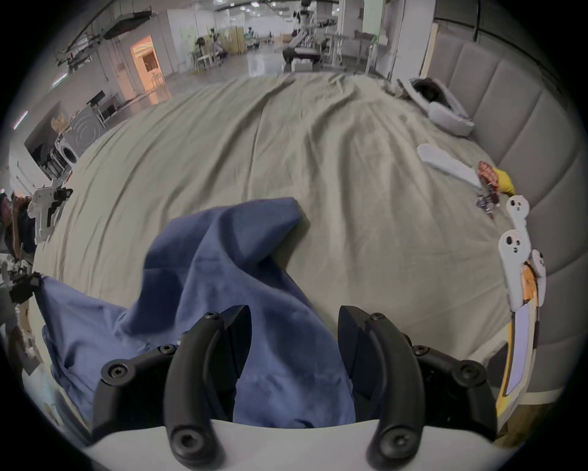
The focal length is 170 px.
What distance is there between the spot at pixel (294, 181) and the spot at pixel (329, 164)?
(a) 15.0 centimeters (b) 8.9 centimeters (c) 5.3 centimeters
(c) 5.3 centimeters
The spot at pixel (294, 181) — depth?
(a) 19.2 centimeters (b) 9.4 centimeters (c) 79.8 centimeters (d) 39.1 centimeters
(a) 19.2 centimeters
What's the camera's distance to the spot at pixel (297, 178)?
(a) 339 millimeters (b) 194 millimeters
(b) 194 millimeters
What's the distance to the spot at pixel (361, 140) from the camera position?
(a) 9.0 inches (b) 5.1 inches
(a) 9.0 inches
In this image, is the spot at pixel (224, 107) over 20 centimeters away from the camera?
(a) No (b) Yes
(b) Yes
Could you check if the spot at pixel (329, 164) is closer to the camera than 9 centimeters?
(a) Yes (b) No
(b) No
